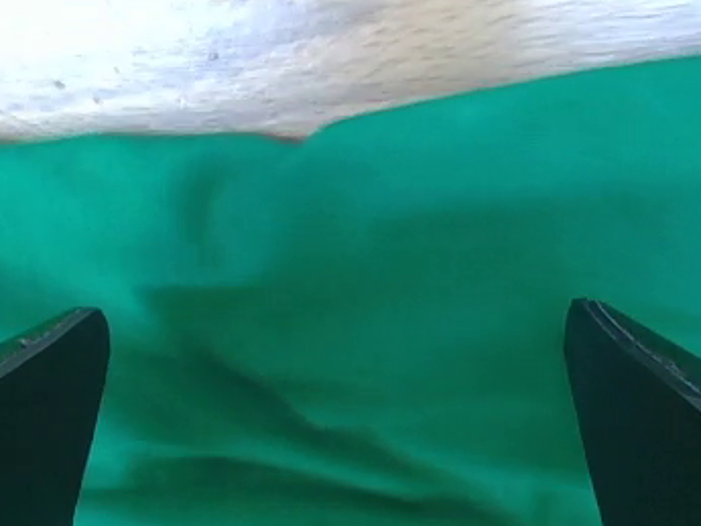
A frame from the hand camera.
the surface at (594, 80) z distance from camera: 14.9 centimeters
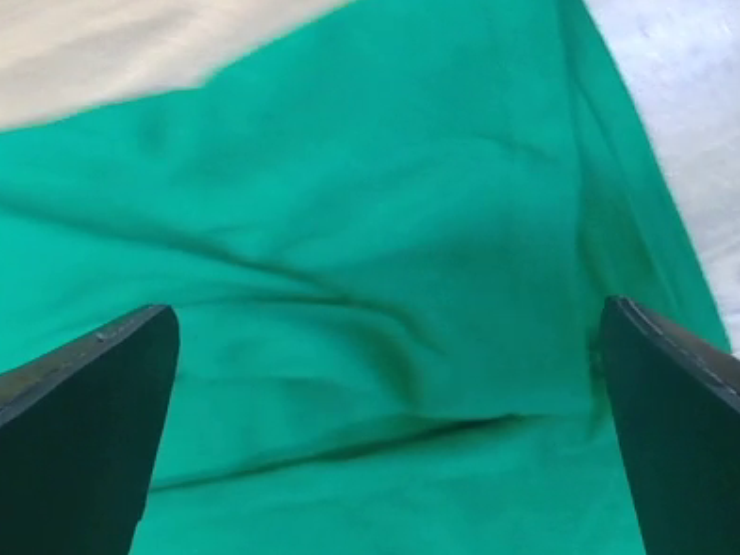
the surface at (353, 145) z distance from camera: 23.2 centimeters
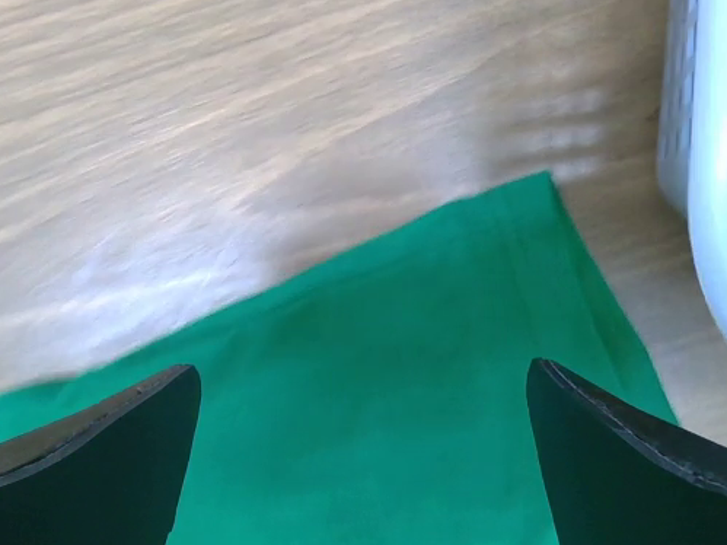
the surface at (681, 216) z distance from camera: 18.4 centimeters
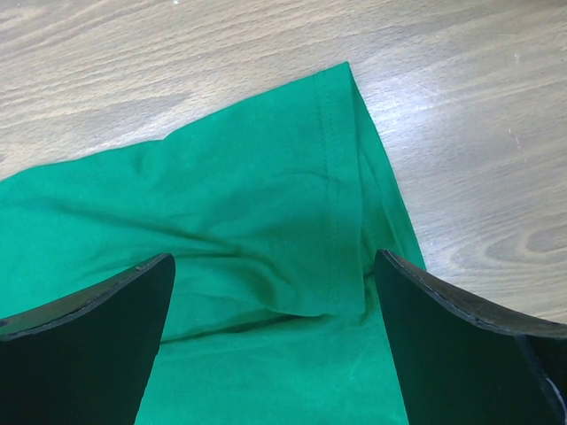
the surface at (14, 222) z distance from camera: 22.7 centimeters
